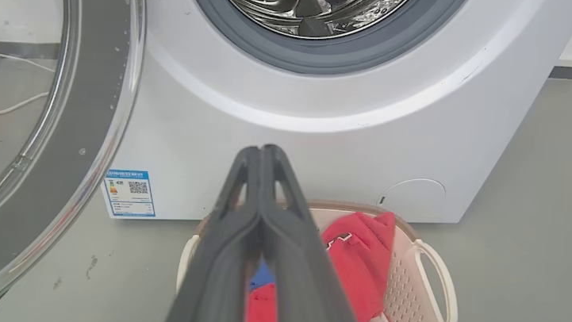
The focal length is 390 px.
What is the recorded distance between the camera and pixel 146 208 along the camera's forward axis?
2.070ft

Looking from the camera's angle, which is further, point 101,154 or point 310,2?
point 310,2

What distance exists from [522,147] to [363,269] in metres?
0.67

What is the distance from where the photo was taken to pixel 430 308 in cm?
47.8

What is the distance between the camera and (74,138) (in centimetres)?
32.2

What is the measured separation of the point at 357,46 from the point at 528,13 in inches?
7.89

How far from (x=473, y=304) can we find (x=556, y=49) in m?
0.40

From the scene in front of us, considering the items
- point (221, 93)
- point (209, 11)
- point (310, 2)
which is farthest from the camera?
point (310, 2)

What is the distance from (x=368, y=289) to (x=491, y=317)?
274 mm

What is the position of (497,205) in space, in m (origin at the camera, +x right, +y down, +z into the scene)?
(0.426, 0.091, 0.799)

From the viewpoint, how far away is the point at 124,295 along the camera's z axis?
0.59 m

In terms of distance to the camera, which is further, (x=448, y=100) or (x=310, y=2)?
(x=310, y=2)

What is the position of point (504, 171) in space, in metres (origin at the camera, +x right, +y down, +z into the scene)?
(0.483, 0.024, 0.871)

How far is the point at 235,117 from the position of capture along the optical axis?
1.686 ft

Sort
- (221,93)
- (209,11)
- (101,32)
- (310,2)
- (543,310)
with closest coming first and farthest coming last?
(101,32) → (209,11) → (221,93) → (543,310) → (310,2)

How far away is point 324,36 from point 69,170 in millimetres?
337

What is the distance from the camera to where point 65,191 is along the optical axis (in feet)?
1.05

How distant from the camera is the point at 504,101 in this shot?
52.4cm

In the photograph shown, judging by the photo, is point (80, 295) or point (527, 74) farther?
point (80, 295)

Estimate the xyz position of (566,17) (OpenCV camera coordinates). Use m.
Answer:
(0.328, -0.167, 0.441)

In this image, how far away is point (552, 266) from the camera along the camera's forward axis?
0.70m

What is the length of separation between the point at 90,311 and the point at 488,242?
67.5cm

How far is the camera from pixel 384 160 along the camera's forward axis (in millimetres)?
589
